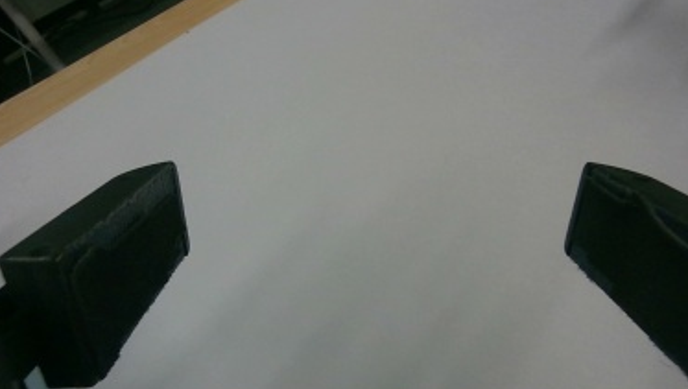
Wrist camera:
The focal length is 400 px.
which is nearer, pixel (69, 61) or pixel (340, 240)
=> Pixel (340, 240).
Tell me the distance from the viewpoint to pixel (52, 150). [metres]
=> 0.311 m.
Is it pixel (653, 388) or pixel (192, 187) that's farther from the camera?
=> Pixel (192, 187).
